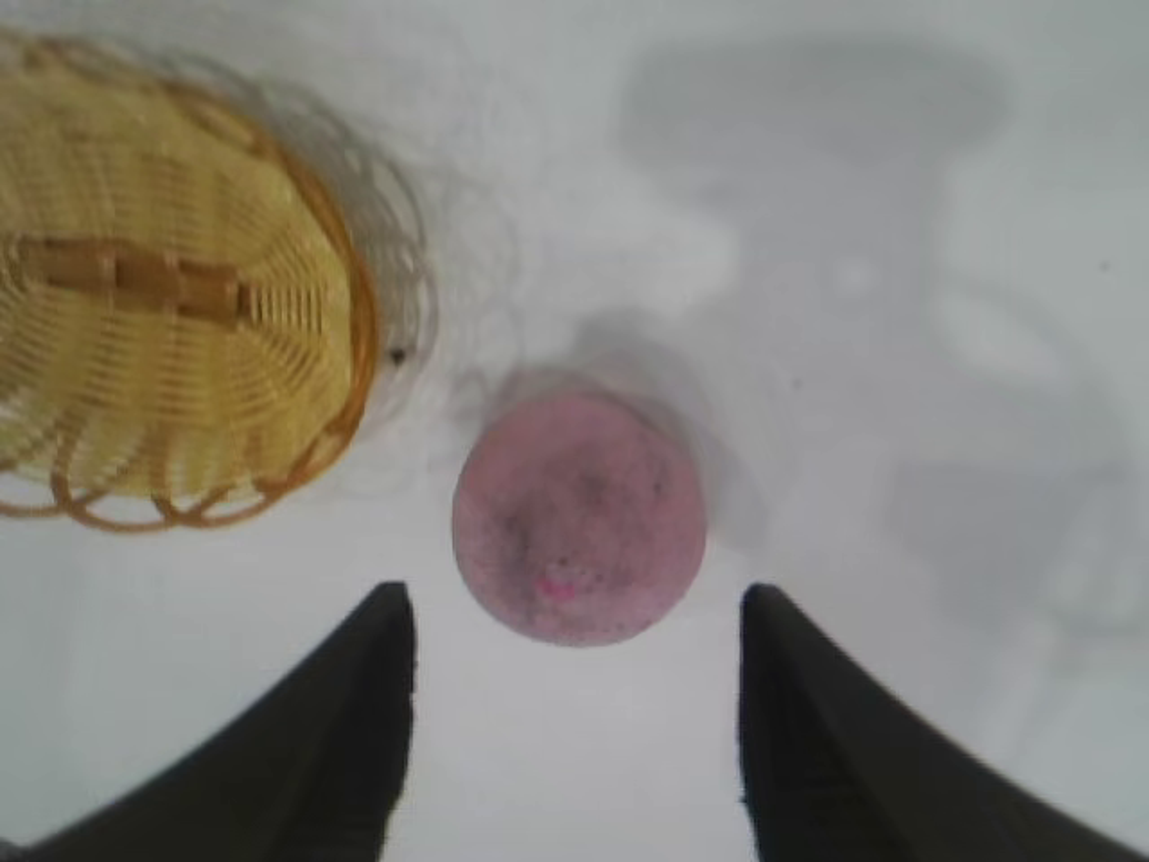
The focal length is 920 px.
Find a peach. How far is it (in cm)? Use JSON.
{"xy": [577, 519], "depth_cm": 20.4}
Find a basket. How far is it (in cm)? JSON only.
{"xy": [162, 342], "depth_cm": 25.1}
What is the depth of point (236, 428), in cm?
24.7
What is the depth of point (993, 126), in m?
0.206
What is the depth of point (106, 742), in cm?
30.6
